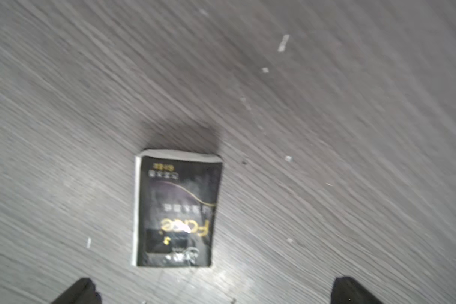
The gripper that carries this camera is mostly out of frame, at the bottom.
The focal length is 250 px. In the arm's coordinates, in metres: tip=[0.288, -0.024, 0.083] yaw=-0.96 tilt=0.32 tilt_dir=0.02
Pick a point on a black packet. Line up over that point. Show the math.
Black packet: pixel (178, 210)
Where the gripper would land: (194, 228)
Error right in the picture ≈ -0.008 m
Error up in the picture ≈ 0.011 m
Picture right, in the arm's axes = (cos(yaw), sin(yaw)) = (cos(-0.96), sin(-0.96)) = (0.574, -0.819)
Picture up, in the arm's axes = (-sin(yaw), cos(yaw)) = (0.819, 0.574)
Move = error right * picture right + error up * picture up = -0.008 * (0.574, -0.819) + 0.011 * (0.819, 0.574) = (0.004, 0.013) m
Target = tip + move = (0.288, -0.024) + (0.004, 0.013) = (0.292, -0.011) m
Distance to move = sqrt(0.004^2 + 0.013^2) = 0.014 m
Lined up already (within 0.02 m)? 0.014 < 0.02, so yes
